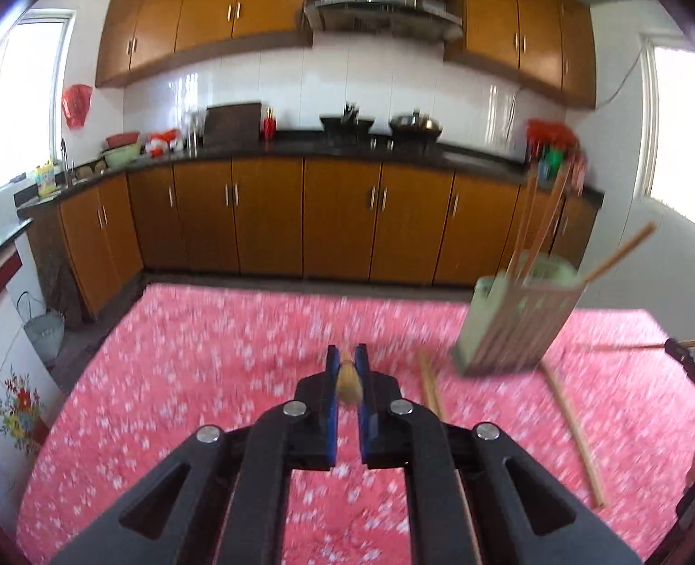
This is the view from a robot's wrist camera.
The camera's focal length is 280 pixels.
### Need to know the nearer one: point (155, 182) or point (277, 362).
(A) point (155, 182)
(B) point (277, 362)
B

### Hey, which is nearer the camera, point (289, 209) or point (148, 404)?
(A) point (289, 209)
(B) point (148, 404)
B

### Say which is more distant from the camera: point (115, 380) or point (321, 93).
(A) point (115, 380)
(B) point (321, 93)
B

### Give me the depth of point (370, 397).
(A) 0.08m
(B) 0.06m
A

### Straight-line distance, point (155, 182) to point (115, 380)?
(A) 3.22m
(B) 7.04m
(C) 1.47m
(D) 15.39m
C

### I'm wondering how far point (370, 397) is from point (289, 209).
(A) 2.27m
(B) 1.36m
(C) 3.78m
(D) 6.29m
B

